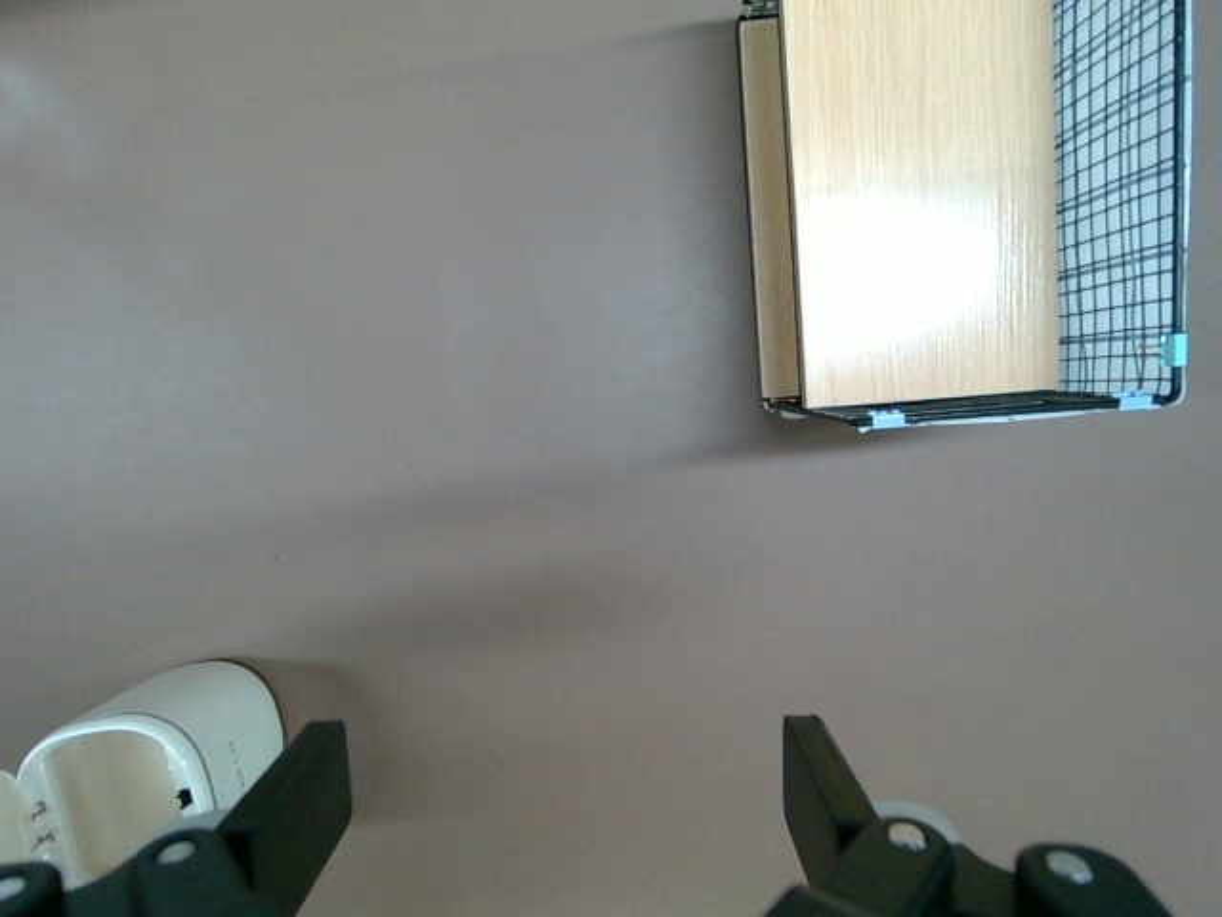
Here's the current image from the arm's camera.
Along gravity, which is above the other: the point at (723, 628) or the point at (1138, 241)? The point at (1138, 241)
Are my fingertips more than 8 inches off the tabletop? Yes
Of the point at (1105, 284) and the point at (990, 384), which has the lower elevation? The point at (990, 384)
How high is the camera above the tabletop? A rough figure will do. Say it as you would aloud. Twenty-four inches
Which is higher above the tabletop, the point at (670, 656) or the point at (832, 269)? The point at (832, 269)
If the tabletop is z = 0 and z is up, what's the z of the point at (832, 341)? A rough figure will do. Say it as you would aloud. Six inches
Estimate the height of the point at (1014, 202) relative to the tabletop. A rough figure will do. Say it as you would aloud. Six inches
